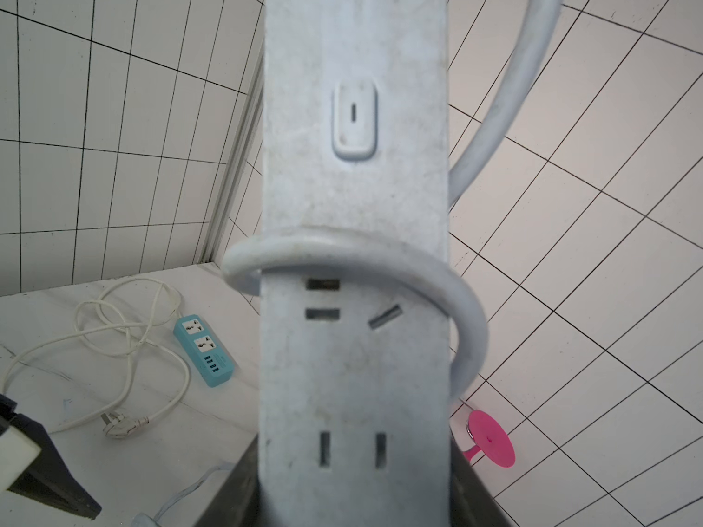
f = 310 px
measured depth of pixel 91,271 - 0.700m
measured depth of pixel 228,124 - 0.730m
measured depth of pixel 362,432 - 0.080m
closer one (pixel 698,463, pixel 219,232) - pixel 698,463
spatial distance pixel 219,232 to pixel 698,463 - 0.993m
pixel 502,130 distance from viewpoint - 0.094m
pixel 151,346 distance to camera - 0.617m
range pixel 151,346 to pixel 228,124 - 0.481m
